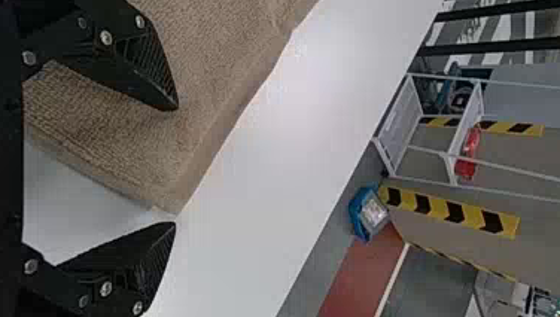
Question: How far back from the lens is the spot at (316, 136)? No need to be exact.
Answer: The camera is 12 inches from the spot at (316, 136).

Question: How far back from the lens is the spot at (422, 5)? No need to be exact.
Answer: The camera is 16 inches from the spot at (422, 5).

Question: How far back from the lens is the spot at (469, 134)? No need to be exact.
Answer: The camera is 70 inches from the spot at (469, 134).

